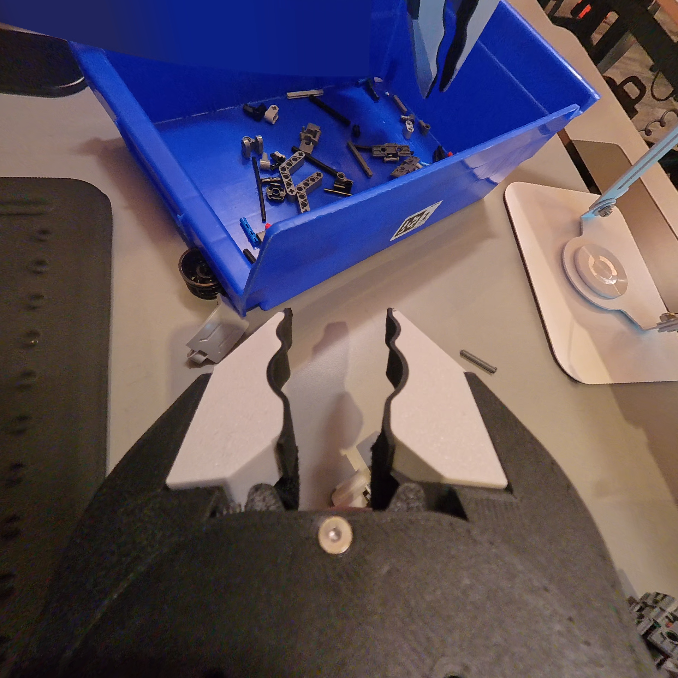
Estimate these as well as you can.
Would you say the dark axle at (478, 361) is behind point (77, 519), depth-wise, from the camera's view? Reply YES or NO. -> YES
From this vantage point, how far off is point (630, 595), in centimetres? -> Estimated at 20.0 centimetres.
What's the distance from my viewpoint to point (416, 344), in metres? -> Roughly 0.106 metres.
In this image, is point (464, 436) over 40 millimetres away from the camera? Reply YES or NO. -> YES
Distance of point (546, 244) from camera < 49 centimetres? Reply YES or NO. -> YES
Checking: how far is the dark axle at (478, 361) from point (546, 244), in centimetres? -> Roughly 17.0 centimetres.
